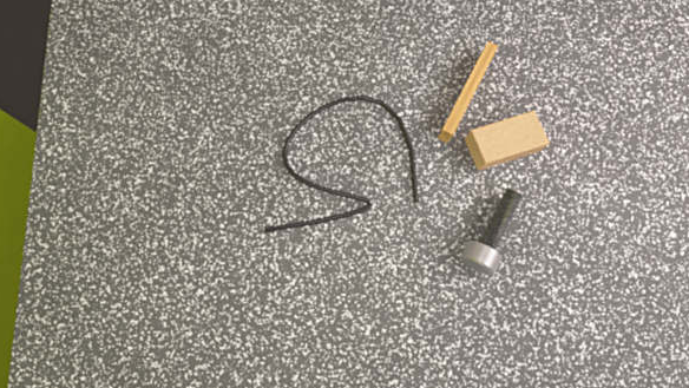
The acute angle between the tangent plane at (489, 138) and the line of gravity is 90°.
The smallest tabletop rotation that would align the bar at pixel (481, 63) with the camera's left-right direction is 62°.
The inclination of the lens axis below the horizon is 75°.
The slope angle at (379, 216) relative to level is 0°.
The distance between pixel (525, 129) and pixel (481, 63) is 7 cm.
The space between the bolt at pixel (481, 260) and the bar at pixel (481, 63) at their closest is 6 cm.
